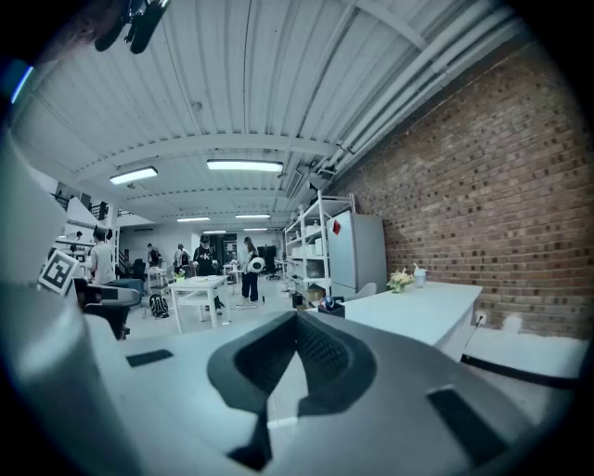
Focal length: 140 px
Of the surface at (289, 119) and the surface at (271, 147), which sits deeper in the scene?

The surface at (271, 147)

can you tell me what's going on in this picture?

a fisheye view from a gripper shows a big workshop-like room with a brick wall, white tables, shelves, a tall grey fridge-like cabinet and several people in the background.

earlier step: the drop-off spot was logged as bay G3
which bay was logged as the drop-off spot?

bay G3

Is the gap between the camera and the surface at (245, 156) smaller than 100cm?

No

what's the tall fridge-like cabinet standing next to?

the white shelving unit

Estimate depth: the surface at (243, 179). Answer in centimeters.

Approximately 316cm

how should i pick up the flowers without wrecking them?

gently, low down, without squeezing the petals

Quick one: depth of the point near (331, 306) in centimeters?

Approximately 59cm

